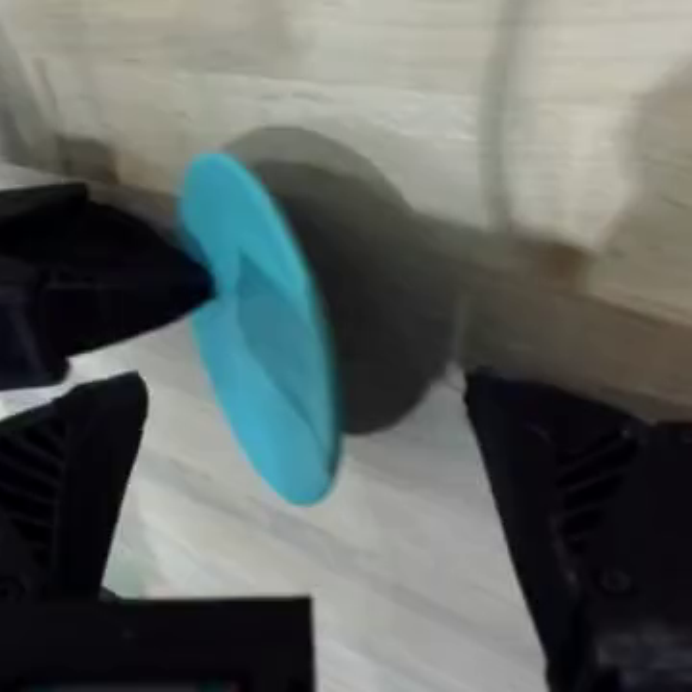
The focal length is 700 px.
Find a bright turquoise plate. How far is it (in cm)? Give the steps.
Location: (260, 327)
Endpoints: (206, 154), (314, 500)
Size in the image = √((314 - 206)² + (500 - 154)²) = 362 px
Actual size ≈ 11.0 cm
Distance = focal length × actual size / size in the image = 700 × 11.0 / 362 = 21.3 cm
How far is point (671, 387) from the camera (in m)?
0.184
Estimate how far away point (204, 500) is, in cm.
34.4
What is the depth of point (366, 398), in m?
0.250
